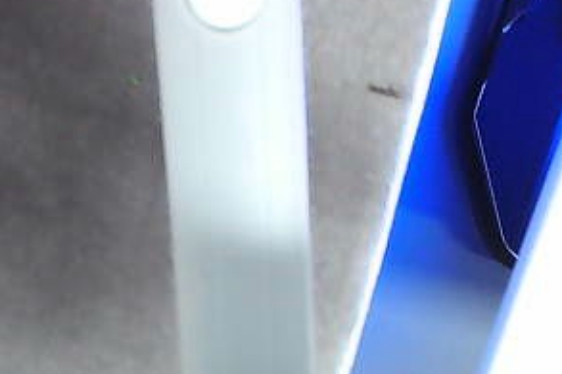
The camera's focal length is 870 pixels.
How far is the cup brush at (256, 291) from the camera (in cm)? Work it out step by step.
Actual size ~ 1.8 cm
Edges: (177, 297), (311, 288)
Apparent size = sqrt((311 - 177)**2 + (297 - 288)**2) = 134 px
Distance from the camera = focal length * actual size / apparent size = 870 * 1.8 / 134 = 11.7 cm
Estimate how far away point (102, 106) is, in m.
0.245
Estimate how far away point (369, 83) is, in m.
0.231
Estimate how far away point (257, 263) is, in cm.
11.3
